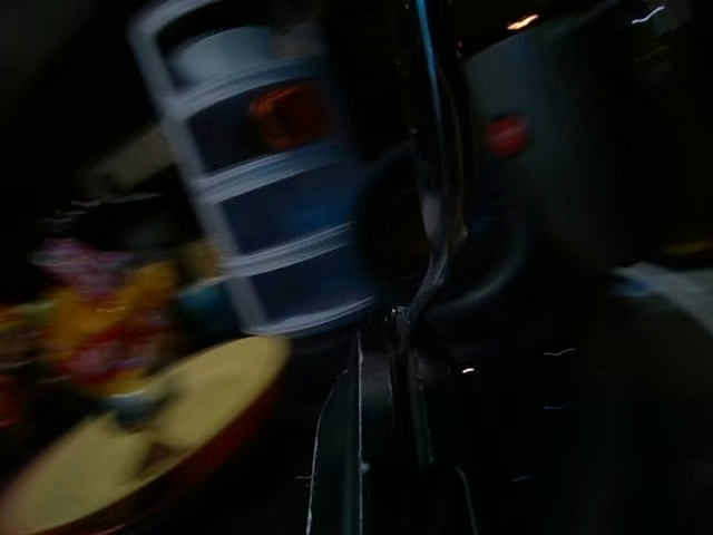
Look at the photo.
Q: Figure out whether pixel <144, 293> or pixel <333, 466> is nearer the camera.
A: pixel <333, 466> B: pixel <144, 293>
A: A
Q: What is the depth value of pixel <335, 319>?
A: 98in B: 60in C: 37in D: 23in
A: D
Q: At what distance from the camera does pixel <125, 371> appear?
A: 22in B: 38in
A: A
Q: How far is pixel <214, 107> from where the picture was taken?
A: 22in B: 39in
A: A
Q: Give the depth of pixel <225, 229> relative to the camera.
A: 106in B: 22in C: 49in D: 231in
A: B
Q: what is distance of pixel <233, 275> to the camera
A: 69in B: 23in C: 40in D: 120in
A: B
